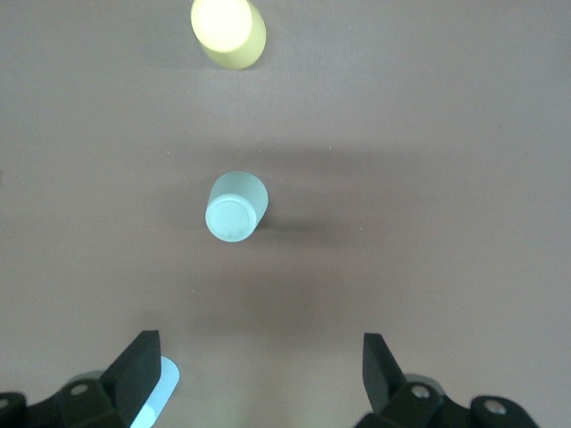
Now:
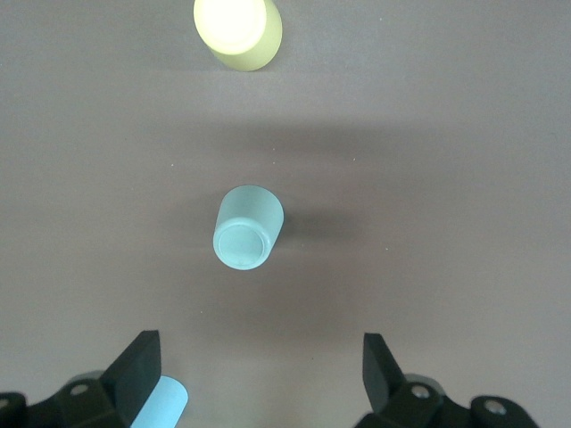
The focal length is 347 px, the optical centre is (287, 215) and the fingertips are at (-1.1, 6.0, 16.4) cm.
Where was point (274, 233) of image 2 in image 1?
[260, 211]
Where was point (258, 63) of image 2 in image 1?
[245, 62]
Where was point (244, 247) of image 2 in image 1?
[233, 220]
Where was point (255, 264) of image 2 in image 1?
[242, 236]
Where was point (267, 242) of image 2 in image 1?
[253, 218]
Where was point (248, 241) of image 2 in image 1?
[237, 214]
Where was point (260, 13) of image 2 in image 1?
[246, 18]
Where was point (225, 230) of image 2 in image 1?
[216, 205]
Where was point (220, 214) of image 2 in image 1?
[212, 194]
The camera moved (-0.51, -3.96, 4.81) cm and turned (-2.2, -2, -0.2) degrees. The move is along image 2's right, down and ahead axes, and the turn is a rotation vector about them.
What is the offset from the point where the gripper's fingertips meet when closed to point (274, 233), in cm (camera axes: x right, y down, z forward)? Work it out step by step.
Match in image 1: (260, 211)
Lens distortion: small
Corrected for the turn = (260, 211) rotated by (2.2, 2, 0.2) degrees = (272, 198)
Disparity in y = 198 - 233 = -35 px
Pixels from centre = 198 - 215 = -17 px
Depth = (focal length * move down - pixels from centre * move ahead) / disparity = (347 * (-3.96) - (-17) * 4.81) / (-35) = (-1374.12 - (-81.77)) / (-35) = -1292.35 / (-35) = 36.9 cm
Right of the camera = (x - centre x) * depth / focal length = (274 - 287) * 36.9 / 347 = -1.4 cm
Down from the camera = (y - centre y) * depth / focal length = (233 - 215) * 36.9 / 347 = 1.9 cm
Offset = (right, down, depth) - fingertips = (-1.4, 1.9, 36.9) - (-1.1, 6.0, 16.4) = (-0.3, -4.1, 20.5) cm
Between the fingers? no
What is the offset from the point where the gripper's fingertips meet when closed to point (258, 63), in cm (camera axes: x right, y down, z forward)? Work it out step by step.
Match in image 1: (245, 62)
Lens distortion: small
Corrected for the turn = (245, 62) rotated by (2.2, 2, 0.2) degrees = (257, 46)
Disparity in y = 46 - 63 = -17 px
Pixels from centre = 46 - 215 = -169 px
Depth = (focal length * move down - pixels from centre * move ahead) / disparity = (347 * (-3.96) - (-169) * 4.81) / (-17) = (-1374.12 - (-812.89)) / (-17) = -561.23 / (-17) = 33.0 cm
Right of the camera = (x - centre x) * depth / focal length = (258 - 287) * 33.0 / 347 = -2.8 cm
Down from the camera = (y - centre y) * depth / focal length = (63 - 215) * 33.0 / 347 = -14.5 cm
Offset = (right, down, depth) - fingertips = (-2.8, -14.5, 33.0) - (-1.1, 6.0, 16.4) = (-1.7, -20.5, 16.6) cm
Between the fingers? no
